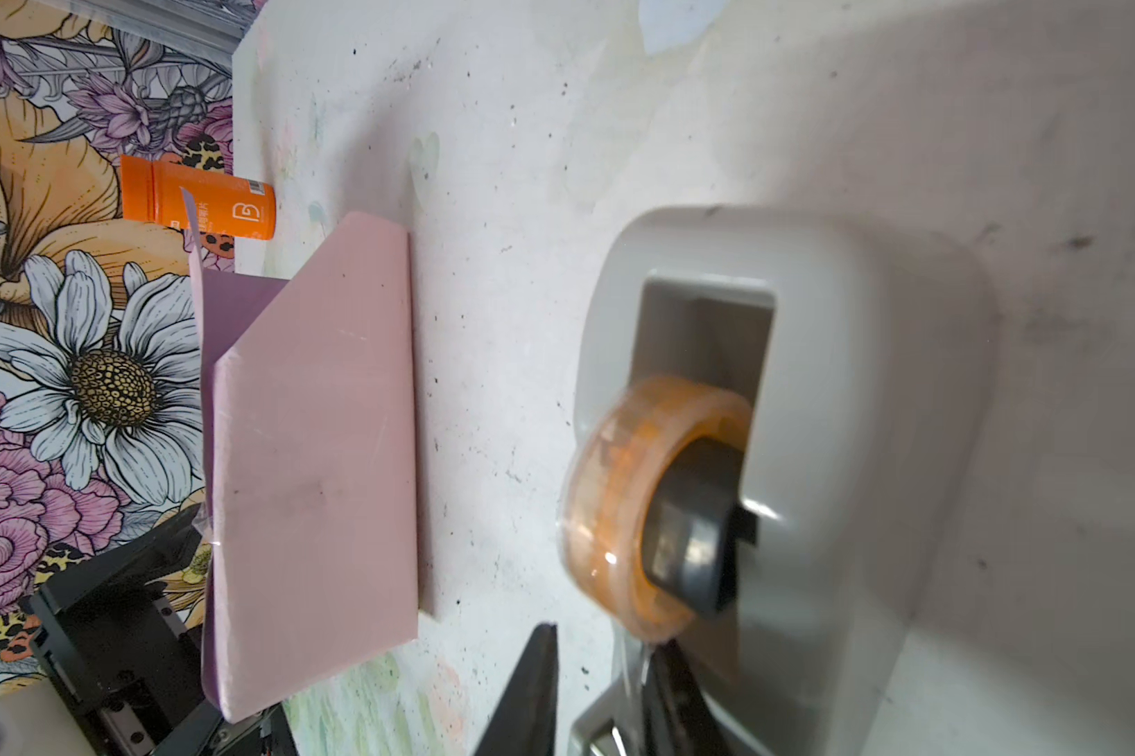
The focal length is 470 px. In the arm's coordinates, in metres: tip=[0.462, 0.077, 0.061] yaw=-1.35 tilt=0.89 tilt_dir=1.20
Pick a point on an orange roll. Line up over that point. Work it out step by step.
Orange roll: pixel (637, 505)
Going straight down, the gripper lands at: (710, 582)
Error right in the image: about 0.023 m (as if seen from straight overhead; perspective puts the point's pixel left of the landing spot)
Error up in the image: about 0.034 m
Image right, in the arm's axes = (cos(yaw), sin(yaw)) = (cos(-1.35), sin(-1.35)) = (0.219, -0.976)
Image up, in the arm's axes = (-sin(yaw), cos(yaw)) = (0.976, 0.219)
Move = error right * image right + error up * image up = 0.023 * (0.219, -0.976) + 0.034 * (0.976, 0.219) = (0.038, -0.015) m
Target = tip + move = (0.462, 0.077) + (0.038, -0.015) = (0.500, 0.062) m
Length of the move = sqrt(0.038^2 + (-0.015)^2) = 0.041 m
Lined up already (within 0.02 m)? 0.041 >= 0.02, so no
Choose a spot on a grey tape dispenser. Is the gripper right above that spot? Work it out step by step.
Grey tape dispenser: pixel (845, 375)
Going straight down, the gripper lands at: (710, 582)
Error right in the image: about 0.050 m
Error up in the image: about 0.052 m
Image right, in the arm's axes = (cos(yaw), sin(yaw)) = (cos(-1.35), sin(-1.35)) = (0.219, -0.976)
Image up, in the arm's axes = (-sin(yaw), cos(yaw)) = (0.976, 0.219)
Move = error right * image right + error up * image up = 0.050 * (0.219, -0.976) + 0.052 * (0.976, 0.219) = (0.062, -0.037) m
Target = tip + move = (0.462, 0.077) + (0.062, -0.037) = (0.524, 0.040) m
Length of the move = sqrt(0.062^2 + (-0.037)^2) = 0.072 m
Lined up (within 0.02 m)? 0.072 >= 0.02, so no
